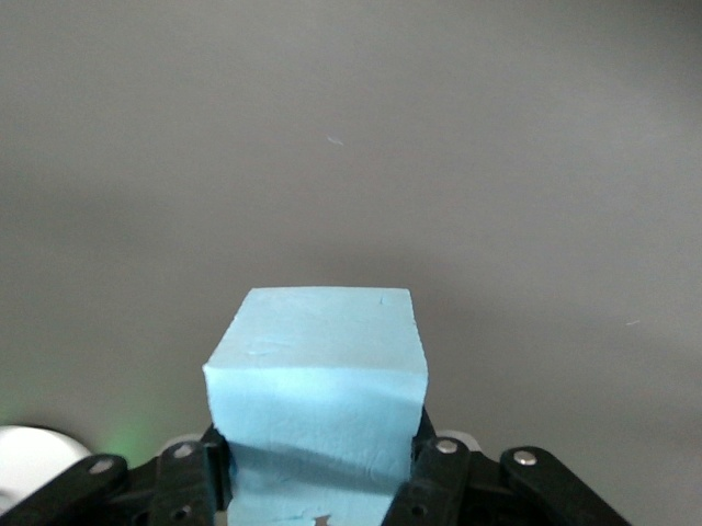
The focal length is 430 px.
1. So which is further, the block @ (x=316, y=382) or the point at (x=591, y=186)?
the point at (x=591, y=186)
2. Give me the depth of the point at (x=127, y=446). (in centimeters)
57.4 cm
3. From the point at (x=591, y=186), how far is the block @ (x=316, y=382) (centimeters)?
45.5 cm
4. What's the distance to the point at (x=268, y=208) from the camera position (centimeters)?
46.5 cm
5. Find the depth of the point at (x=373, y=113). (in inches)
17.0 in
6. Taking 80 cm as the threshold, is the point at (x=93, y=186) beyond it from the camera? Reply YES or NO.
NO
